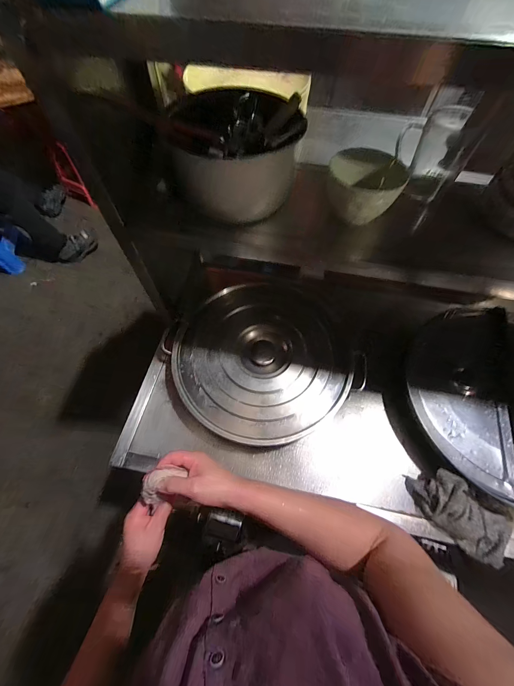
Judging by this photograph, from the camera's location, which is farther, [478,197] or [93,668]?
[478,197]

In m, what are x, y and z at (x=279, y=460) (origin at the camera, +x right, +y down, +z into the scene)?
(0.049, 0.254, 0.575)

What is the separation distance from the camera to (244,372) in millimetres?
605

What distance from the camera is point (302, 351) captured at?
24.65 inches

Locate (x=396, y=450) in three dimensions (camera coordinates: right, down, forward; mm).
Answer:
(305, 234, 584)

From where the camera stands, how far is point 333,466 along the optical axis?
57.3cm

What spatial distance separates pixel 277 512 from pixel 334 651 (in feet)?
0.498

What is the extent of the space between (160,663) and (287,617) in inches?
5.12

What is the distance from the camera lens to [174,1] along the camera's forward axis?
1.207ft

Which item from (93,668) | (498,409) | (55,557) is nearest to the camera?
(93,668)

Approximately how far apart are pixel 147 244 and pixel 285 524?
0.502 meters

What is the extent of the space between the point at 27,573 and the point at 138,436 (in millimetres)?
1170

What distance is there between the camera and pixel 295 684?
7.62 inches

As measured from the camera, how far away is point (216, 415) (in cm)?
56.2

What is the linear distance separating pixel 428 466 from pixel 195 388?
49.9cm

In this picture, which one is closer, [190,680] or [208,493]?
[190,680]

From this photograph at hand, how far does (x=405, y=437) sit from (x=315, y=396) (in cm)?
21.3

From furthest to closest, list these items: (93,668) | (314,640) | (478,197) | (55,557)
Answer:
(55,557) > (478,197) > (93,668) > (314,640)

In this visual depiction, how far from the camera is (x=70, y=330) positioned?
1.888 m

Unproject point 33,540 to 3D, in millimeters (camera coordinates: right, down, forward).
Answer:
(-981, 865, 1172)

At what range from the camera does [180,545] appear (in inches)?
27.19

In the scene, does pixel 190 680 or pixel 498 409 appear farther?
pixel 498 409

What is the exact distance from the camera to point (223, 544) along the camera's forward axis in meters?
0.701
